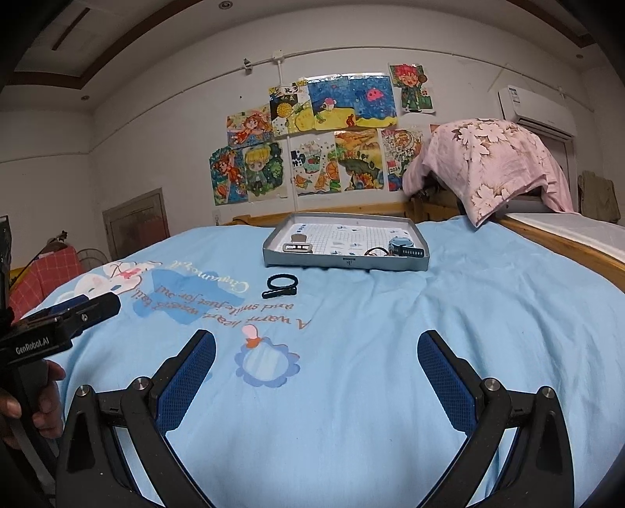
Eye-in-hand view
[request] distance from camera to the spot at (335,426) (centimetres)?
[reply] Approximately 14.7 centimetres.
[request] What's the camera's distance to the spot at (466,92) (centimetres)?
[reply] Approximately 102.7 centimetres.
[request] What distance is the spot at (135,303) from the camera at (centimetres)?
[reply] Approximately 32.4 centimetres.
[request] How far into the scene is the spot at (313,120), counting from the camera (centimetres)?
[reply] Approximately 124.7 centimetres.
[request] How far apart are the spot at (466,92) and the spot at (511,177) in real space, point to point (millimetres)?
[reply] Approximately 1107 millimetres.
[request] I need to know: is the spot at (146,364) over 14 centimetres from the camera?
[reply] Yep.
